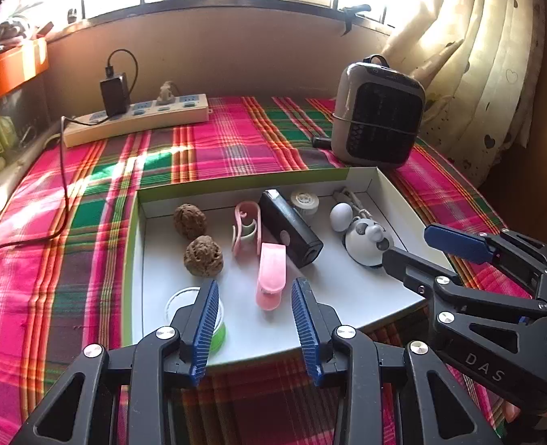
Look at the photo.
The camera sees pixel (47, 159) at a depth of 27.2 cm.
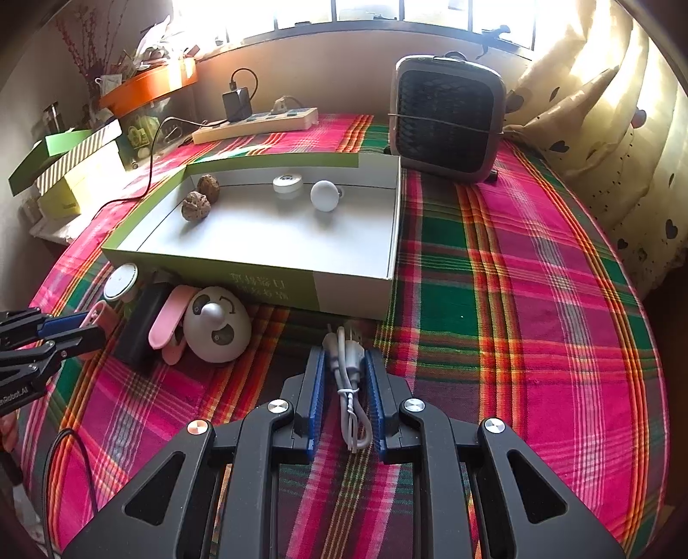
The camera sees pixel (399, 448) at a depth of 6.5 cm.
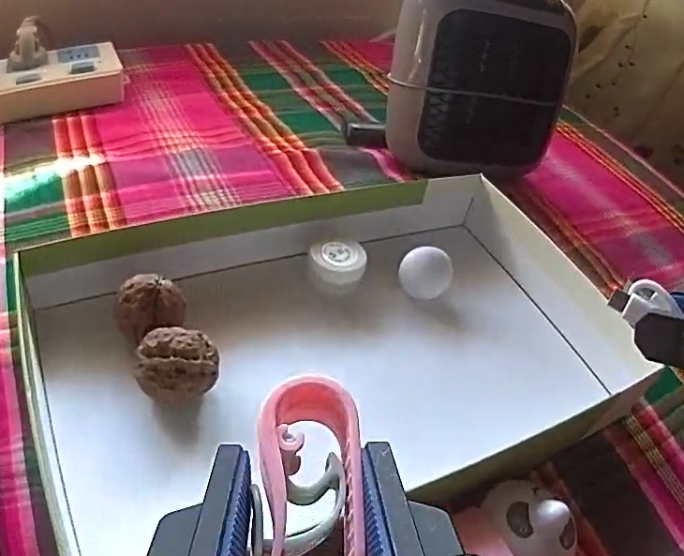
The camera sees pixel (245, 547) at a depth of 9.5 cm.
